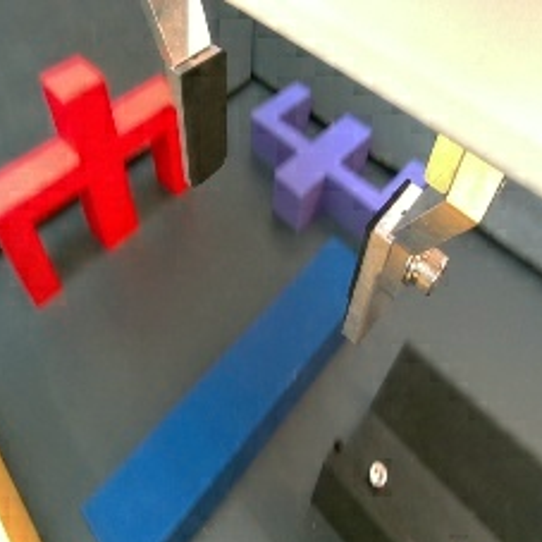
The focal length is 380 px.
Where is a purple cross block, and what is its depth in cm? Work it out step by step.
Position in the image: (321, 175)
Edges: (287, 224), (356, 121)
Size in pixels = sqrt((356 - 287)^2 + (224 - 121)^2) = 124 px
True size: about 10.3 cm
Distance = focal length * true size / size in pixels = 380 * 10.3 / 124 = 31.6 cm
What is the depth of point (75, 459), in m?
0.226
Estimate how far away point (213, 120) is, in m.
0.138
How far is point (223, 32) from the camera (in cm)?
40.4
